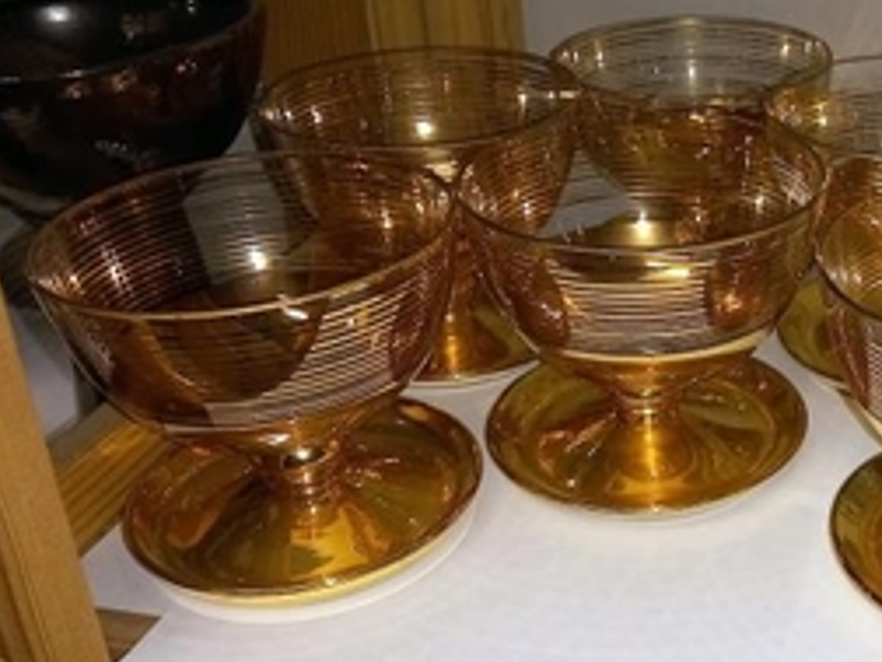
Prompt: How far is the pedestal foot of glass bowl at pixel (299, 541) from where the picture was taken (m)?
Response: approximately 0.484 metres

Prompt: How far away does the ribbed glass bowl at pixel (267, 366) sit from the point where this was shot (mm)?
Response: approximately 461 millimetres

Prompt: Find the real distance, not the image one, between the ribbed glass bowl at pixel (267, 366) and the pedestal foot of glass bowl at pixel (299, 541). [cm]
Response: approximately 4.6 centimetres

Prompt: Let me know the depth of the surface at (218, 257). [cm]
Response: approximately 52.0 centimetres

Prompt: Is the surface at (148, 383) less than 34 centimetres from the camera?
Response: no

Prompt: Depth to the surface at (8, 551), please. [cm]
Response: approximately 43.1 centimetres

